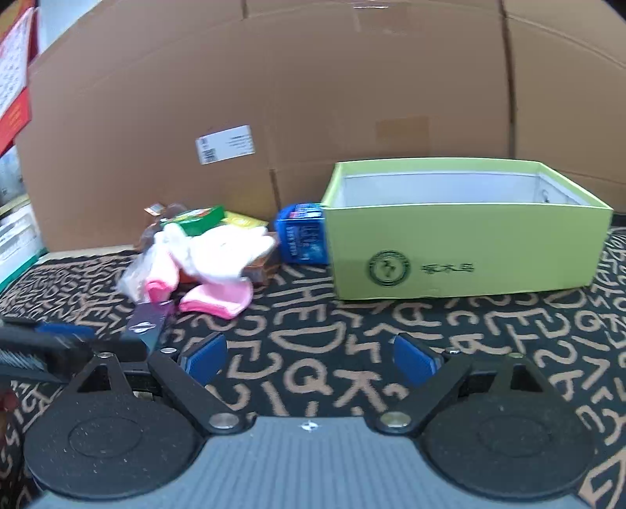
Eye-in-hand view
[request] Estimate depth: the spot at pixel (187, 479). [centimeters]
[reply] 3.8 centimeters.
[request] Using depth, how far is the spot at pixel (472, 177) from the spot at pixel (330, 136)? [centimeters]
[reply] Approximately 18.6 centimeters.
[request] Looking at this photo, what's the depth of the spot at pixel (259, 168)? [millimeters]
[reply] It's 373 millimeters away.
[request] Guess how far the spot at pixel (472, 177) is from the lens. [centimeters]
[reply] That's 31.2 centimeters.
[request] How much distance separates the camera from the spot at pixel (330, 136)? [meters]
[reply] Roughly 0.340 meters from the viewpoint.
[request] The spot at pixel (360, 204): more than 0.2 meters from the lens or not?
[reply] yes
